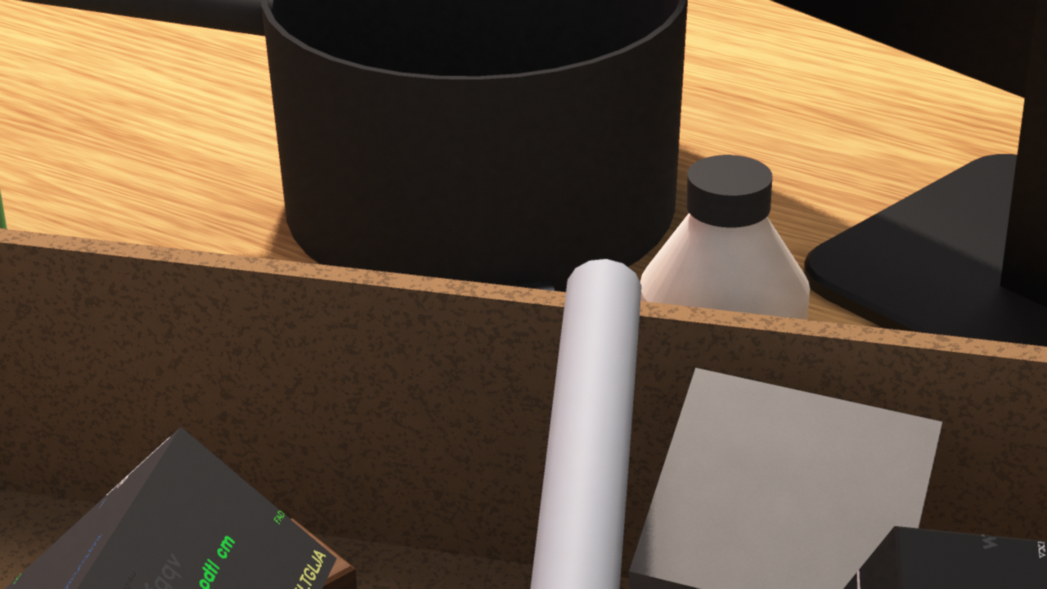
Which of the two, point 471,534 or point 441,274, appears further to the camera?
point 441,274

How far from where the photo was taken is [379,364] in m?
0.737

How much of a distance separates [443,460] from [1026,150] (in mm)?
304

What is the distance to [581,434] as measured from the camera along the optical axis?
1.956ft

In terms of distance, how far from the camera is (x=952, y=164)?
1.040 m

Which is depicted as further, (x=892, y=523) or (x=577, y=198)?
(x=577, y=198)

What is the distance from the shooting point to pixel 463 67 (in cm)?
108.0

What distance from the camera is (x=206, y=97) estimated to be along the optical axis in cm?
111.5

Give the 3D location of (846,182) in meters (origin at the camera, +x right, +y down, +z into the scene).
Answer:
(0.163, -0.057, 1.026)

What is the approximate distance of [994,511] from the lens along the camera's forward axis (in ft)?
2.326

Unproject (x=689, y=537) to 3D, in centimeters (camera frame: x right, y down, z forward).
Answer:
(5.1, 7.5, 63.0)

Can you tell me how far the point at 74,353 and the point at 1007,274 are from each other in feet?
1.363

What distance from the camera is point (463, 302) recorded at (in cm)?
71.4

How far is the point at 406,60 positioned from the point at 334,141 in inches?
6.61

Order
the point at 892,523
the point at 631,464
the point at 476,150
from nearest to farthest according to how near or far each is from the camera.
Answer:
the point at 892,523, the point at 631,464, the point at 476,150

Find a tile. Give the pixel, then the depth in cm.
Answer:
[779,488], 64.0 cm

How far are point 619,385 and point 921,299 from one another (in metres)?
0.331

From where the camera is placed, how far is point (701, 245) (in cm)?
72.1
